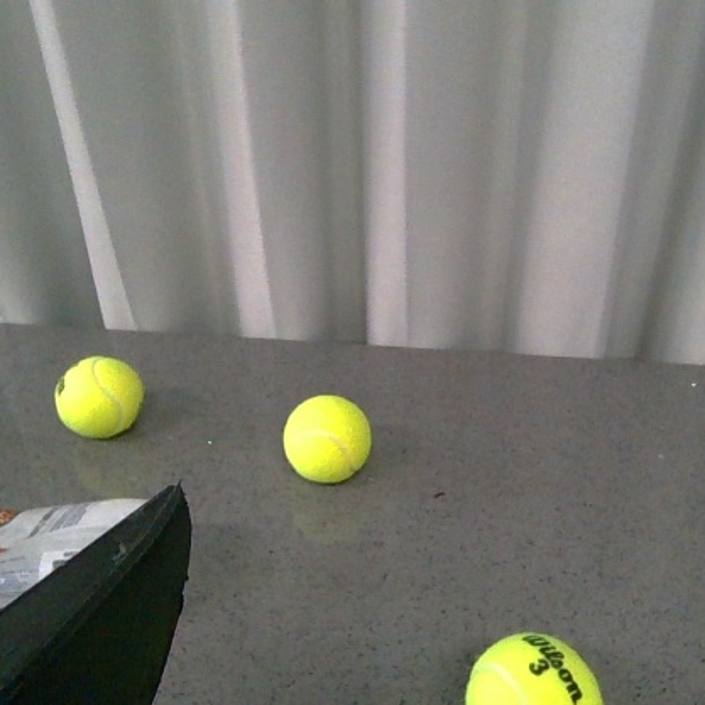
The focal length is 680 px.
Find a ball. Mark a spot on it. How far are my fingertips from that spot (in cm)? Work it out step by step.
Where the fingertips would meet: pixel (457, 509), depth ≈ 10.0 cm
Ball: pixel (533, 704), depth ≈ 31.1 cm
Ahead = object depth − fingertip depth = 31.1 − 10.0 = 21.1 cm
Right of the fingertips ≈ 5.2 cm
Down from the fingertips ≈ 13.8 cm
Total distance = √(ahead² + right² + down²) = √(21.1² + 5.2² + 13.8²) = 25.7 cm
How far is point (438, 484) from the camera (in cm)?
53.2
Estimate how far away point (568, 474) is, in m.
0.55
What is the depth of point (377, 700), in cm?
37.3
